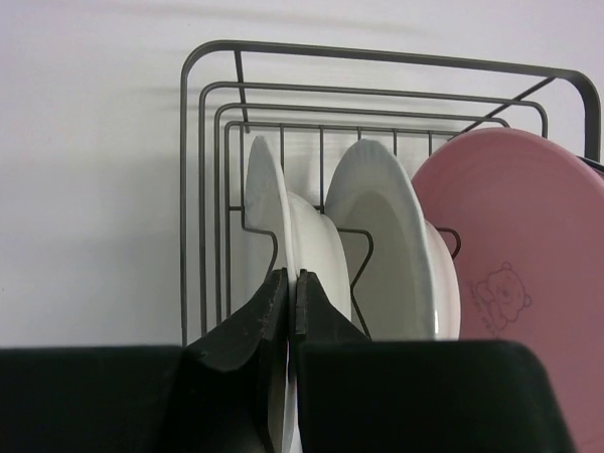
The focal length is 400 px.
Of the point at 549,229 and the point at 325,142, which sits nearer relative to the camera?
the point at 549,229

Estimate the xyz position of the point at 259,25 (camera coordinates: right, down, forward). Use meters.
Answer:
(-0.033, -0.155, 0.306)

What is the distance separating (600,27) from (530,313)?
31.8cm

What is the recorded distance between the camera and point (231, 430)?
57mm

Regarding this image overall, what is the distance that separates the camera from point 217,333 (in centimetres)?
8.7

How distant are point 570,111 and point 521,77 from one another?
0.060 metres

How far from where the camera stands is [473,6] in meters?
0.339

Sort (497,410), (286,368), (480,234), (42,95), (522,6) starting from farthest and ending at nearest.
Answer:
(522,6) > (42,95) > (480,234) > (286,368) > (497,410)

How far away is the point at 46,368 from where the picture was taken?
1.31 inches

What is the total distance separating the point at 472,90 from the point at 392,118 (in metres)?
0.080

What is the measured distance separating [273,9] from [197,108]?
3.85 inches

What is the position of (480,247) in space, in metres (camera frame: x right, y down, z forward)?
(0.113, 0.013, 0.245)

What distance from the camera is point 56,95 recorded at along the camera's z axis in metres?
0.284

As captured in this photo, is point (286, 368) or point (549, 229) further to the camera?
point (549, 229)

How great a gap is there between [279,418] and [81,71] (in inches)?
11.26

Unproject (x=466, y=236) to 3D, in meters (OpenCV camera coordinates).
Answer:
(0.107, 0.006, 0.252)

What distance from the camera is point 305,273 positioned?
13.9cm

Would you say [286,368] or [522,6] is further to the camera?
[522,6]

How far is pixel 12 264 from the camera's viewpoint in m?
0.283

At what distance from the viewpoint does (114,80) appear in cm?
29.0

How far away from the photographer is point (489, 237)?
23.8 cm

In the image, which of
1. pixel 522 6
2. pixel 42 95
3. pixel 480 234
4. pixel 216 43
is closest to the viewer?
pixel 216 43

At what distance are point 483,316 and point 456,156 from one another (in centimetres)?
10.4
